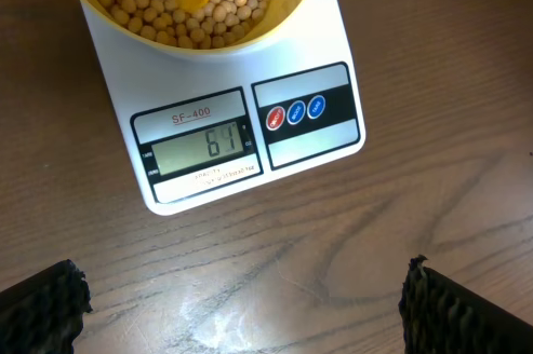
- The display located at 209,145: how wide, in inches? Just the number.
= 0.7
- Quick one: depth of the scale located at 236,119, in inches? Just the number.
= 8.3
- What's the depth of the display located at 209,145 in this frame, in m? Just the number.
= 0.209
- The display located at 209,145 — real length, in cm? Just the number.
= 5.2
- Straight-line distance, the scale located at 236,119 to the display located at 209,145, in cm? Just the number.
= 2.3
